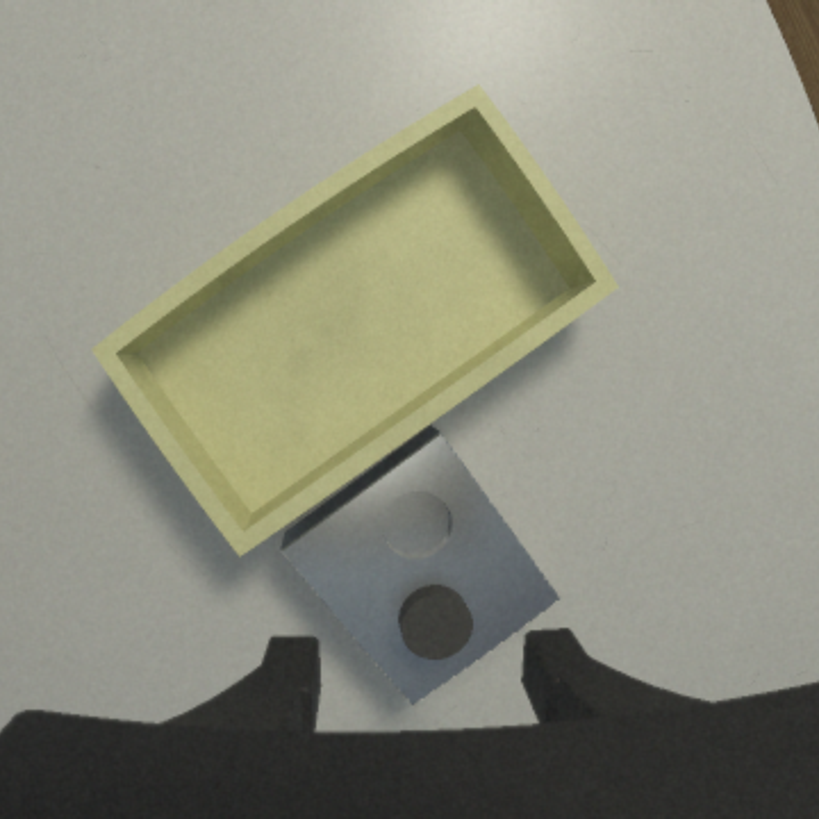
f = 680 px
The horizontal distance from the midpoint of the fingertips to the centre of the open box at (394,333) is 75 mm.
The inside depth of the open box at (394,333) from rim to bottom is 22 mm.
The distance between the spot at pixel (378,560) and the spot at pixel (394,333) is 67 mm.
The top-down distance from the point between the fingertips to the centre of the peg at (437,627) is 18 mm.
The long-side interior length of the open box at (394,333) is 120 mm.
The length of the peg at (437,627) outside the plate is 8 mm.
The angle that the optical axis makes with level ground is 82°.
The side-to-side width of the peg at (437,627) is 21 mm.
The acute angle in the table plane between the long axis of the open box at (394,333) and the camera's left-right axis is 35°.
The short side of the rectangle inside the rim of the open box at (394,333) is 60 mm.
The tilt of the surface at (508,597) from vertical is 90°.
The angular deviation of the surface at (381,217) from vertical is 90°.
